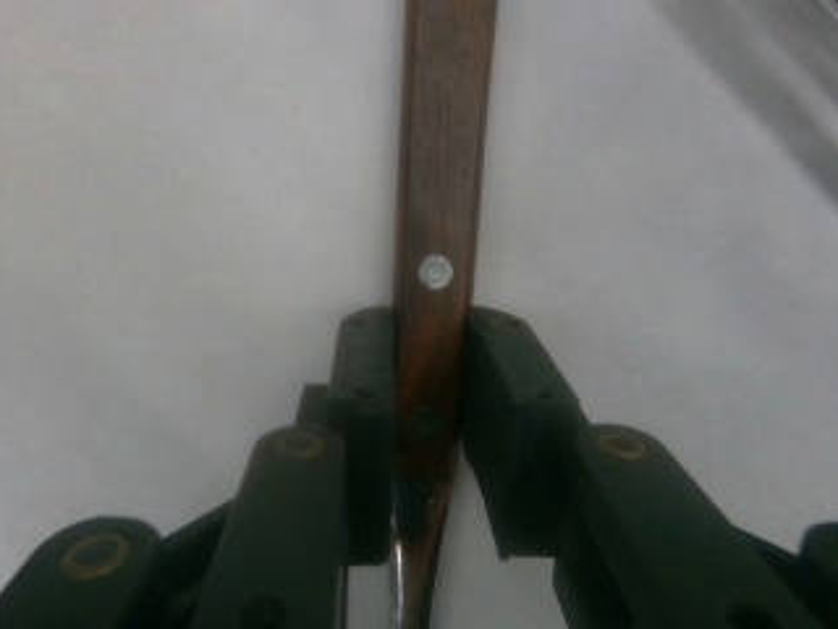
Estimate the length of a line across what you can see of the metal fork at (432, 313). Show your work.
Real span ≈ 1.1 cm
Opposite edges: (393, 310), (466, 316)
Span in pixels = √((466 - 393)² + (316 - 310)²) = 73 px
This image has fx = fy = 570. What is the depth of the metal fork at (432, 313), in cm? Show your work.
Depth = focal length · real span / span in pixels = 570 · 1.1 / 73 = 8.6 cm
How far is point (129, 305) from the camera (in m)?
0.11
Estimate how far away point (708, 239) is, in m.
0.11
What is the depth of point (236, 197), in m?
0.11
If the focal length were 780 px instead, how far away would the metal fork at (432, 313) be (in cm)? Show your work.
Depth = focal length · real span / span in pixels = 780 · 1.1 / 73 = 11.8 cm
